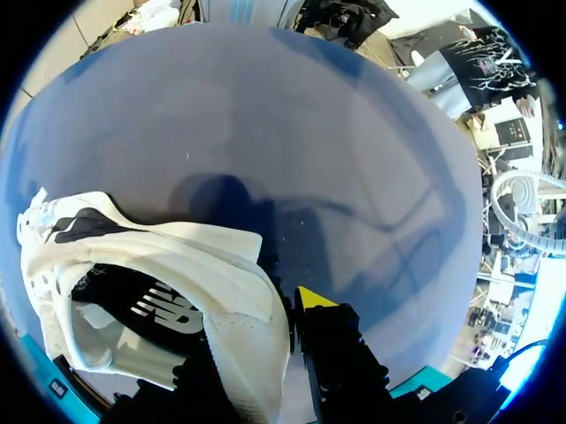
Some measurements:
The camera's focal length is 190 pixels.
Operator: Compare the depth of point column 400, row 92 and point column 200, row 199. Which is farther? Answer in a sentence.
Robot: Comparing point column 400, row 92 with point column 200, row 199, the object at greater depth is point column 400, row 92.
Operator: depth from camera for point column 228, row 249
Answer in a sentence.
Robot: Along the camera's viewing axis, point column 228, row 249 is 10.7 centimetres out.
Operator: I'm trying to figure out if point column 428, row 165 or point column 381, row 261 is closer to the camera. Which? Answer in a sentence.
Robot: The nearer to the camera, of point column 428, row 165 and point column 381, row 261, is point column 381, row 261.
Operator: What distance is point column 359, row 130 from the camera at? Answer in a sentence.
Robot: Point column 359, row 130 is at a depth of 18.9 centimetres.
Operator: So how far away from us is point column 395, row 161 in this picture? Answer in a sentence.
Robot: The picture puts point column 395, row 161 at a depth of 20.3 centimetres.
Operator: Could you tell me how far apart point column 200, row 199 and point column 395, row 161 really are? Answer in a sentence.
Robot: As the crow flies, point column 200, row 199 to point column 395, row 161 is 23.1 centimetres.
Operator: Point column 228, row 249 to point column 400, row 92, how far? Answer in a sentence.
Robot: The distance separating point column 228, row 249 and point column 400, row 92 is roughly 34.8 centimetres.
